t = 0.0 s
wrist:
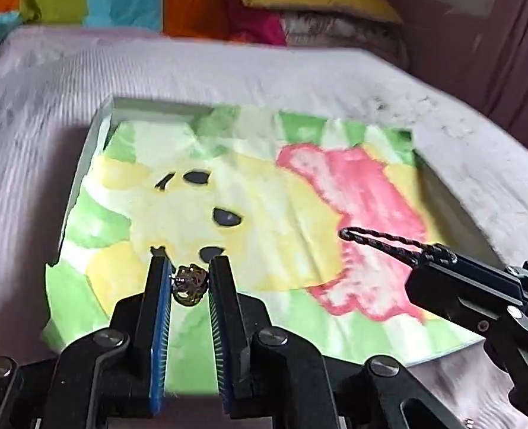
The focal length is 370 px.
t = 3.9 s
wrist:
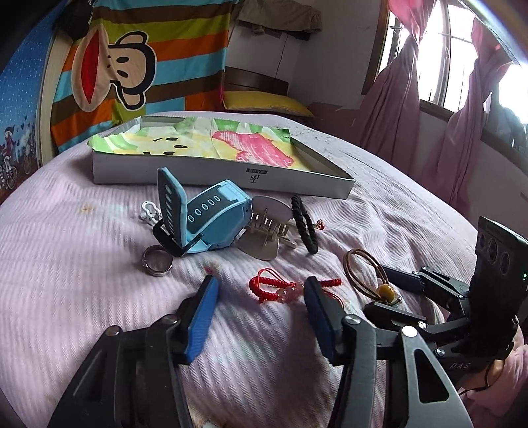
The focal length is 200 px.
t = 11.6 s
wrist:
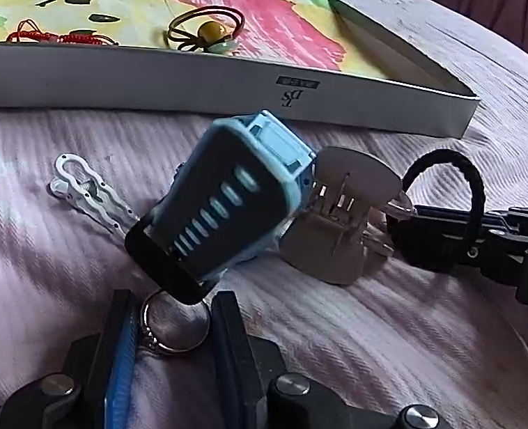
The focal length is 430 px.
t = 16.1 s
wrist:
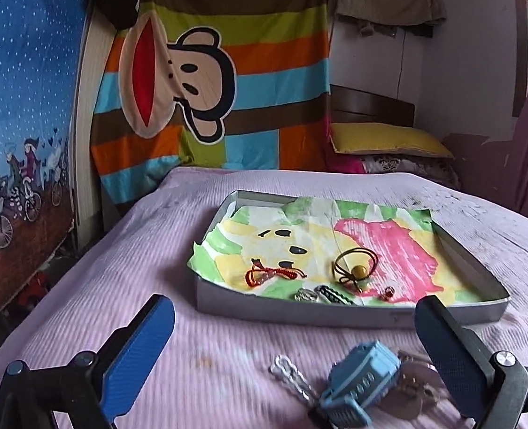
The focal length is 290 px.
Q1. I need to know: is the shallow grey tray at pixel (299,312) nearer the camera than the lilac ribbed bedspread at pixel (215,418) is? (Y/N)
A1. N

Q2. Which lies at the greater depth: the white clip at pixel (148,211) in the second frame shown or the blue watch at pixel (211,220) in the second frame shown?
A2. white clip

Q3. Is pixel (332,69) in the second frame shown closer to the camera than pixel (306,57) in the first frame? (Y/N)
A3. N

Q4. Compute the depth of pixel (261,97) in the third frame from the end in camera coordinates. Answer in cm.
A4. 123.3

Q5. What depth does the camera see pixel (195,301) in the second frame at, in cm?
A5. 8.6

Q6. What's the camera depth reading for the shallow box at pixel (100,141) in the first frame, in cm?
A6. 26.3

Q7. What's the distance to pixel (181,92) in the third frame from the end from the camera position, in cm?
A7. 114.4

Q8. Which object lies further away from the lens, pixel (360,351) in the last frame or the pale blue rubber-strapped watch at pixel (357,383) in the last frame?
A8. pixel (360,351) in the last frame

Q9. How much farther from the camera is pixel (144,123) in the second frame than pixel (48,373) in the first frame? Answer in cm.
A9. 25.8

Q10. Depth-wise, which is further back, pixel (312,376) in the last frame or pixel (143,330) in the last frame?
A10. pixel (312,376) in the last frame

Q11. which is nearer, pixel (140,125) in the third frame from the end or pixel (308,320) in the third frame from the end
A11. pixel (308,320) in the third frame from the end

